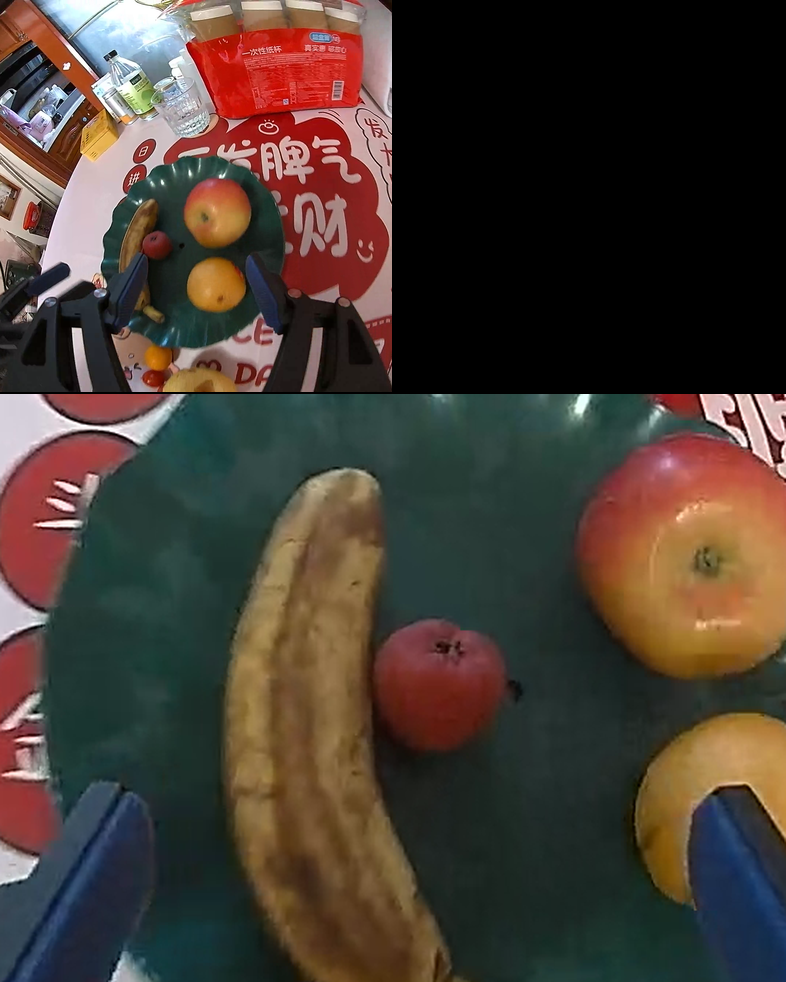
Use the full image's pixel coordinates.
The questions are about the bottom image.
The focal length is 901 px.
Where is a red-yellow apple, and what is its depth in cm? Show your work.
Location: (690, 553)
Opposite edges: (670, 439), (713, 678)
Apparent size = sqrt((713 - 670)**2 + (678 - 439)**2) = 243 px
Actual size ~ 6.6 cm
Distance from the camera = focal length * actual size / apparent size = 901 * 6.6 / 243 = 24.5 cm
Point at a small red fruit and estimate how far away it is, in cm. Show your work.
Location: (437, 683)
Opposite edges: (373, 686), (511, 686)
Apparent size = 511 - 373 = 138 px
Actual size ~ 3.5 cm
Distance from the camera = focal length * actual size / apparent size = 901 * 3.5 / 138 = 22.9 cm
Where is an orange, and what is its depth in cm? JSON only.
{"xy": [734, 755], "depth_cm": 20.7}
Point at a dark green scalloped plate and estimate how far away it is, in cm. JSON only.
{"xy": [472, 412], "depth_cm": 28.2}
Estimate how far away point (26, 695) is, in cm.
22.6
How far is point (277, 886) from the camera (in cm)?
18.5
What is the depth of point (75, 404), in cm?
27.4
